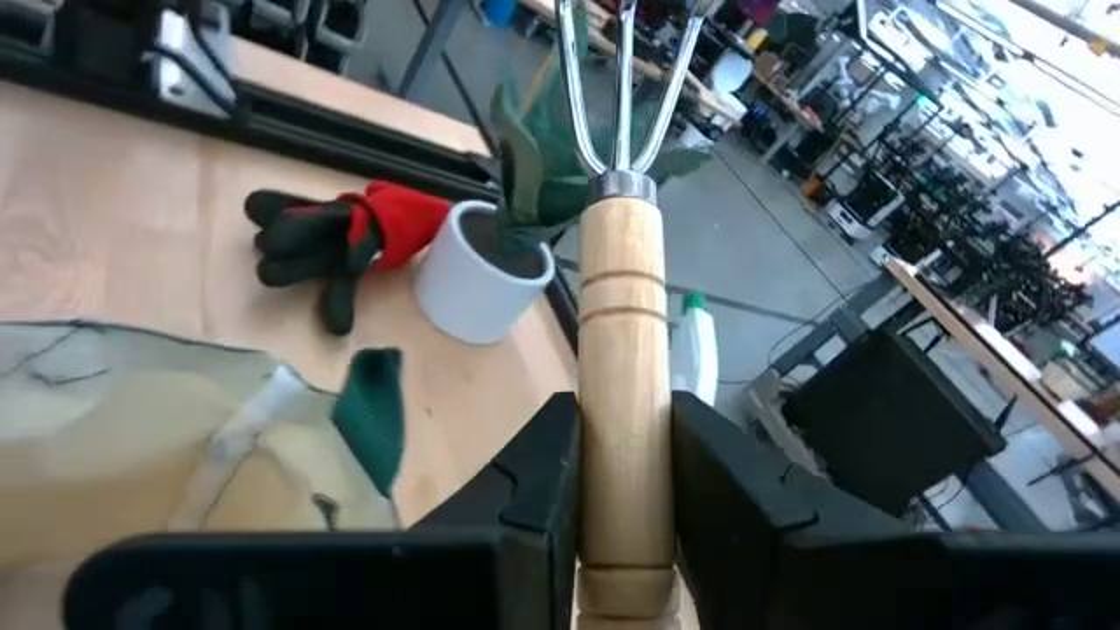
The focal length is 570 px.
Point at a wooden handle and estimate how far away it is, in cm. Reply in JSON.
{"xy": [627, 539], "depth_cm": 8.7}
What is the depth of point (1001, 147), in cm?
440.3
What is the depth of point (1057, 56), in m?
4.101
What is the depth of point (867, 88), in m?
5.102
